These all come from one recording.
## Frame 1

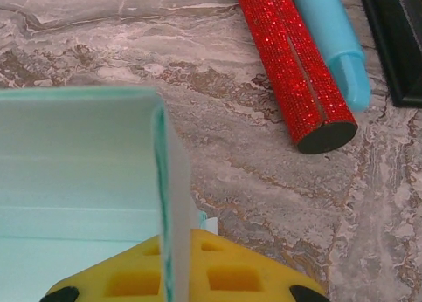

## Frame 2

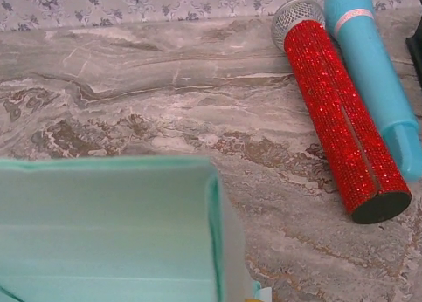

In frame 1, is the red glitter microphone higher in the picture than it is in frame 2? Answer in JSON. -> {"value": "yes"}
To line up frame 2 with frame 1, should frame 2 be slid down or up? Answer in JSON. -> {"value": "up"}
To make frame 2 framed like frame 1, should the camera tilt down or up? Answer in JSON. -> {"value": "down"}
